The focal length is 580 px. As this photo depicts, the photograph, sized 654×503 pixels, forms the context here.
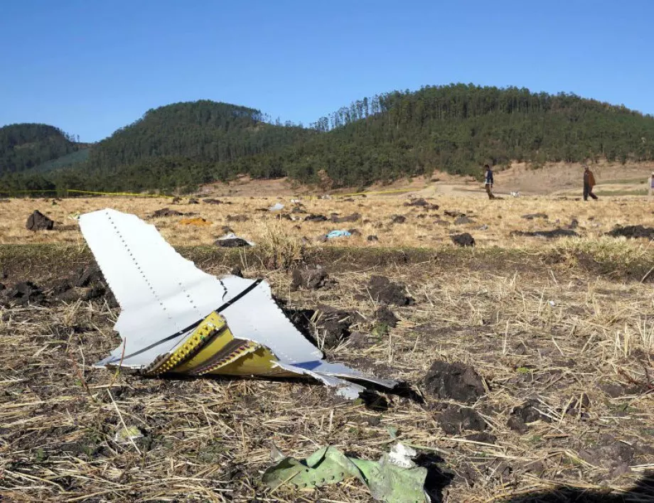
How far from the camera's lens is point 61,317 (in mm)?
4234

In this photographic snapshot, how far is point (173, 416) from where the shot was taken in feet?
8.79

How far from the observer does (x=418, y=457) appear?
2.30m

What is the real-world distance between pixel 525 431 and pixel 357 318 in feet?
6.01

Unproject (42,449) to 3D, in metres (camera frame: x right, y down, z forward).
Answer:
(-1.17, 0.82, 2.38)

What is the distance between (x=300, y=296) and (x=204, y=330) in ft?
7.15

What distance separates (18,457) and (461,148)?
48860mm

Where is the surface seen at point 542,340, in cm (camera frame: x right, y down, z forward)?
(141, 58, 376)

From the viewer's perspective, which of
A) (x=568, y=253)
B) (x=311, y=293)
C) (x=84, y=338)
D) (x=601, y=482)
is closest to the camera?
(x=601, y=482)

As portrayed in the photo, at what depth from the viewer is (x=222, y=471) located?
87.7 inches

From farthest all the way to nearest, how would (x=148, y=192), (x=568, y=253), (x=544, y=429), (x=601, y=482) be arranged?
(x=148, y=192) → (x=568, y=253) → (x=544, y=429) → (x=601, y=482)

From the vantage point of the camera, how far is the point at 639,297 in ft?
16.4

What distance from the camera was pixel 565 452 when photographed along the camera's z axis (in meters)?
2.37

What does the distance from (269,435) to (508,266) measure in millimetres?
4383

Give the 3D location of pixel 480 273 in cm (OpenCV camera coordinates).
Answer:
(157, 23, 589)

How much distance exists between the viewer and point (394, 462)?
7.03 ft

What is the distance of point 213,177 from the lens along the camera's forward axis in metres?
47.9

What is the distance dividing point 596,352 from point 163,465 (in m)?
2.60

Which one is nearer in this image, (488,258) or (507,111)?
(488,258)

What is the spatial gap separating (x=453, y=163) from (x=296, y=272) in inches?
1570

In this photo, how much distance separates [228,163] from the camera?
189 ft

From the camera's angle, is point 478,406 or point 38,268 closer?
point 478,406

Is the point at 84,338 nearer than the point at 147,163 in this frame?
Yes
